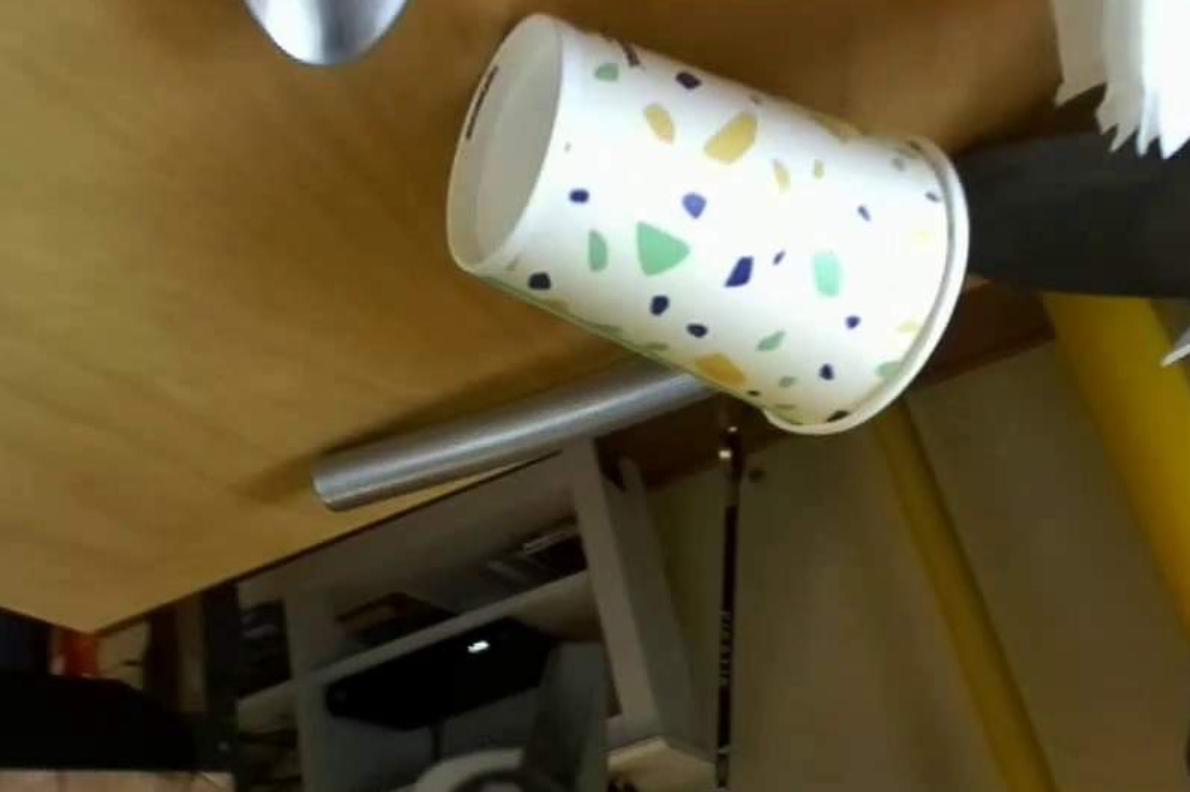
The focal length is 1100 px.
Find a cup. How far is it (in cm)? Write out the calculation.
Pixel: (818, 233)
Endpoints: (457, 153), (949, 317)
Size in the image = sqrt((949 - 457)^2 + (317 - 153)^2) = 519 px
Physical size ≈ 12.3 cm
Depth = focal length * physical size / size in the image = 1100 * 12.3 / 519 = 26.1 cm
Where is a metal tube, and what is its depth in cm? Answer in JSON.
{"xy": [384, 468], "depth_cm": 39.7}
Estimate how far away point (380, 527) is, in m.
1.856
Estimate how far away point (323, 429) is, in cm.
39.4
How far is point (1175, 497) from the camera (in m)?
0.686
